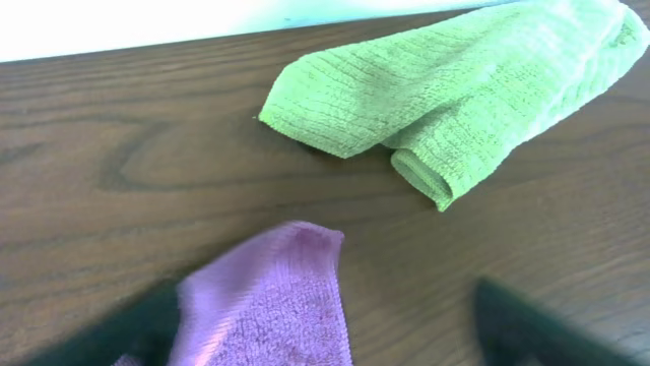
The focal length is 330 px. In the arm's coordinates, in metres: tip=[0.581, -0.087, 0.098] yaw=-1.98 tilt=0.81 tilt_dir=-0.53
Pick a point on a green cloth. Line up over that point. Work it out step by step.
Green cloth: pixel (448, 90)
Spot straight below the gripper: (299, 306)
Gap right in the image: about 0.087 m
Gap up in the image: about 0.127 m
Image right, in the arm's axes = (cos(yaw), sin(yaw)) = (cos(-1.98), sin(-1.98)) = (-0.398, -0.917)
Image up, in the arm's axes = (-sin(yaw), cos(yaw)) = (0.917, -0.398)
Move = gap right * image right + gap up * image up = 0.087 * (-0.398, -0.917) + 0.127 * (0.917, -0.398) = (0.082, -0.130) m
Target = tip + move = (0.581, -0.087) + (0.082, -0.130) = (0.663, -0.217) m
Distance to move = sqrt(0.082^2 + (-0.130)^2) = 0.154 m
Lined up to begin with (within 0.02 m)? 0.154 >= 0.02, so no
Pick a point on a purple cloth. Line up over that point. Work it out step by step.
Purple cloth: pixel (262, 318)
Spot straight below the gripper: (299, 306)
Gap right in the image: about -0.020 m
Gap up in the image: about -0.007 m
Image right, in the arm's axes = (cos(yaw), sin(yaw)) = (cos(-1.98), sin(-1.98)) = (-0.398, -0.917)
Image up, in the arm's axes = (-sin(yaw), cos(yaw)) = (0.917, -0.398)
Move = gap right * image right + gap up * image up = -0.020 * (-0.398, -0.917) + (-0.007) * (0.917, -0.398) = (0.002, 0.021) m
Target = tip + move = (0.581, -0.087) + (0.002, 0.021) = (0.583, -0.066) m
Distance to move = sqrt(0.002^2 + 0.021^2) = 0.021 m
Lined up to begin with (within 0.02 m)? 0.021 >= 0.02, so no
